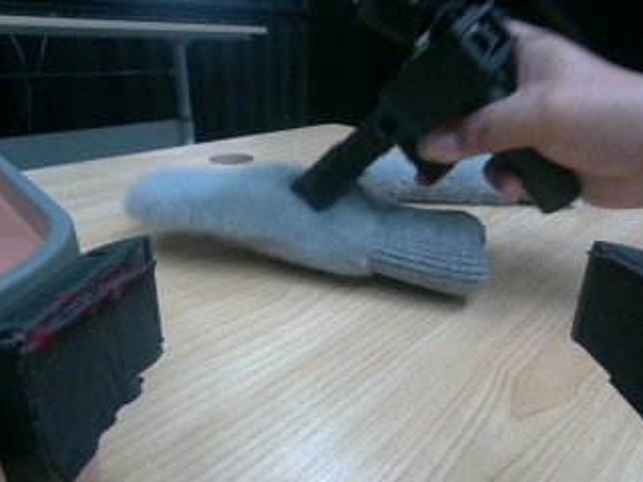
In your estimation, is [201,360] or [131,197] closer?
[201,360]

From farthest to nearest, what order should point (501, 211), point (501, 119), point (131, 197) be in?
point (501, 211) → point (131, 197) → point (501, 119)

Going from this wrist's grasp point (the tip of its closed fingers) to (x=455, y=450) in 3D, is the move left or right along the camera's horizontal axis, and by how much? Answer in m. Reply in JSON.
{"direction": "right", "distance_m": 0.038}

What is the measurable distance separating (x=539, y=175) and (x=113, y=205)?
1.037 ft

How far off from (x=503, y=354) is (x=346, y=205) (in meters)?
0.115

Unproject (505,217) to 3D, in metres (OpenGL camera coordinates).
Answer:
(0.154, 0.019, -0.364)

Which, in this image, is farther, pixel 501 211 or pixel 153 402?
pixel 501 211

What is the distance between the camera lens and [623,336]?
3.12 inches

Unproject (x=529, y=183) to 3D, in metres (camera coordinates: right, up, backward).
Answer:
(0.110, 0.030, -0.228)

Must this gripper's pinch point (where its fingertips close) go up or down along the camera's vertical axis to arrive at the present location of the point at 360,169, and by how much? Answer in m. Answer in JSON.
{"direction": "up", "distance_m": 0.045}

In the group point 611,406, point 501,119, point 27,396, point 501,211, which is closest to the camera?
point 27,396

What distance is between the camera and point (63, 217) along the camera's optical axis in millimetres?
110

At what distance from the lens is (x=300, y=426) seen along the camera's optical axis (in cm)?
16.4

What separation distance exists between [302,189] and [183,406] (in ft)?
0.434

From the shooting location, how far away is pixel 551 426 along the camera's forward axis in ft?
0.548

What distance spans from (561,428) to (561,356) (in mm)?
48

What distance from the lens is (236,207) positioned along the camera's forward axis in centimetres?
25.4

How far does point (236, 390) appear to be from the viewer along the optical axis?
18.0cm

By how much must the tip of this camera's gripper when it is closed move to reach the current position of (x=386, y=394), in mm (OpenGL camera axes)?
(16, -56, -67)

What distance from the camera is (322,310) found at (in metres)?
0.235

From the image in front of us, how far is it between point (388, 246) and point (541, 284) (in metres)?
0.102

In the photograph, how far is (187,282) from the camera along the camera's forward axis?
25.6cm

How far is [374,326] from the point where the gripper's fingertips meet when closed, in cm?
11.6

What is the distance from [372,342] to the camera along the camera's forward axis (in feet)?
0.691

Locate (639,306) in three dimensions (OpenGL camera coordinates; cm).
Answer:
(5.6, -1.1, -7.5)

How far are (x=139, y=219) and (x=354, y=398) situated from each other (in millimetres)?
172

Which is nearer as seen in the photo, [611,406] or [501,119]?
[611,406]
